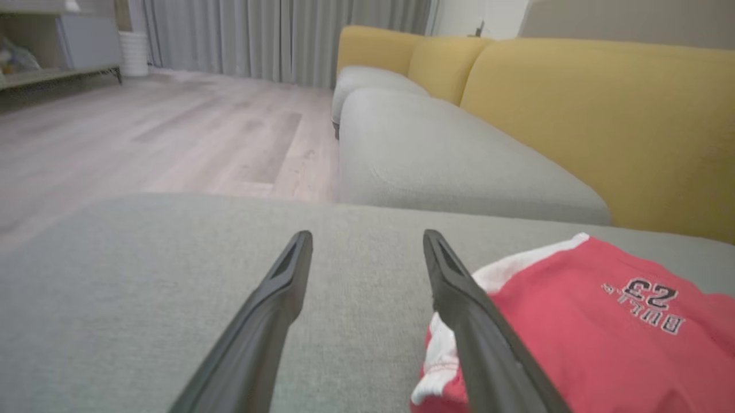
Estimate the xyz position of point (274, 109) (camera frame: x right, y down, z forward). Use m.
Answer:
(-0.715, -0.844, 2.141)

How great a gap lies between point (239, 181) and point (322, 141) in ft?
2.234

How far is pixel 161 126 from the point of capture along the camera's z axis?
1503 mm

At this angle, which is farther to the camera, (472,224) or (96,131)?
(96,131)

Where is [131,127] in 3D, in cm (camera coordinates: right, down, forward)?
(-124.5, -48.7, 143.6)

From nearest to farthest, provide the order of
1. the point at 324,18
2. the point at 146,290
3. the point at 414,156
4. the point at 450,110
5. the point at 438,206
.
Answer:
1. the point at 146,290
2. the point at 438,206
3. the point at 414,156
4. the point at 450,110
5. the point at 324,18

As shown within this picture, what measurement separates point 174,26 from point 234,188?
9.905 feet

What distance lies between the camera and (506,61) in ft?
3.684

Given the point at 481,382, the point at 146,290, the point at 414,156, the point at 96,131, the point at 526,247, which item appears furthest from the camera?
the point at 96,131

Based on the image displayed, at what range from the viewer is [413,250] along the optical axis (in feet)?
0.913

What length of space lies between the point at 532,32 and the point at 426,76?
70.8cm

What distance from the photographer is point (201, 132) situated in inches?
59.52

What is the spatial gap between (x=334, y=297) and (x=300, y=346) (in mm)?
45

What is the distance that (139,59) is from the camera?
2.356 m

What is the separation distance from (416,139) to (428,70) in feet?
5.167

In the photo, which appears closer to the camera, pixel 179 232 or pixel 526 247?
pixel 179 232

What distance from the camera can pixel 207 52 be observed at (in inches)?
118.03

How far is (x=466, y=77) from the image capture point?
1468 millimetres

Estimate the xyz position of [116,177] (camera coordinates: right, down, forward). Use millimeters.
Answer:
(-934, -155, 1010)

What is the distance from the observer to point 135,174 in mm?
1051

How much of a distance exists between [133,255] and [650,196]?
87.7cm

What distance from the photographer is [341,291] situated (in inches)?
8.64

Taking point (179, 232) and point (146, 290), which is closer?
point (146, 290)
